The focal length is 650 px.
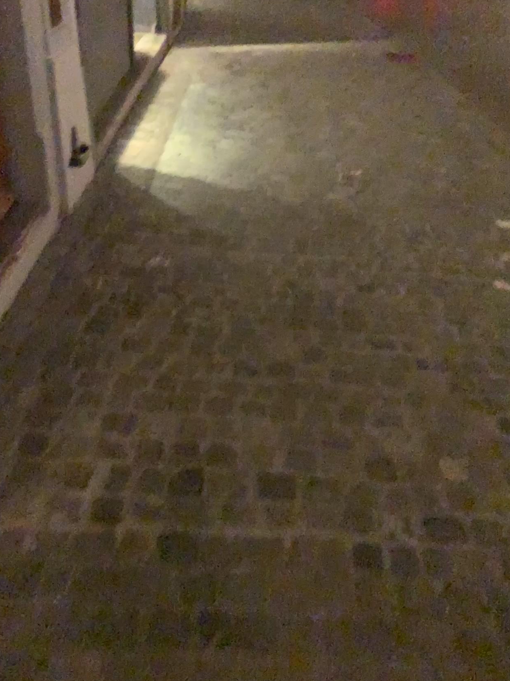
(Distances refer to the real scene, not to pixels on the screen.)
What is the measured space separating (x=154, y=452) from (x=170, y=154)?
2584 mm

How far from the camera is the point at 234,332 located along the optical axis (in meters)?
2.34

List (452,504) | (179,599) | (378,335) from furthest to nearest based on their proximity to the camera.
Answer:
1. (378,335)
2. (452,504)
3. (179,599)

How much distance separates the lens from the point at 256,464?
70.6 inches

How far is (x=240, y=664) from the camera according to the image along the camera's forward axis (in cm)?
132

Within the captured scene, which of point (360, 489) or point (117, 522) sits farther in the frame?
point (360, 489)

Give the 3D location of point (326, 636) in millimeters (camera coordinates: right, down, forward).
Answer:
(151, 623, 1393)

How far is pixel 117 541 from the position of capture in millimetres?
1540

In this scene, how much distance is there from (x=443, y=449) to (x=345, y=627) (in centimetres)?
69

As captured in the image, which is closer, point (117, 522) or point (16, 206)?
point (117, 522)

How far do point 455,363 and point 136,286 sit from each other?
4.02 ft

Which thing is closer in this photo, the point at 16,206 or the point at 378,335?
the point at 378,335

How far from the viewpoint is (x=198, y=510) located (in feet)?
5.38

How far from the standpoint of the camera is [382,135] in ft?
15.2

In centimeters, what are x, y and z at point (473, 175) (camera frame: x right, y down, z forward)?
(136, -102, 408)

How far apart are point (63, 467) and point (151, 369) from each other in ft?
1.60

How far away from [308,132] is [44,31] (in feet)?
7.72

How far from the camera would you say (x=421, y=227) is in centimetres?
333

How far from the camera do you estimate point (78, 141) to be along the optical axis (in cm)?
319

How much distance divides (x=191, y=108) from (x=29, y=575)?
13.4 ft

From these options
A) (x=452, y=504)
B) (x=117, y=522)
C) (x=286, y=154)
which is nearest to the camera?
(x=117, y=522)

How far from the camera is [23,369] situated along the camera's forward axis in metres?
2.03

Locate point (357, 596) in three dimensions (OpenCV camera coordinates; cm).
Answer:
(23, 57, 148)
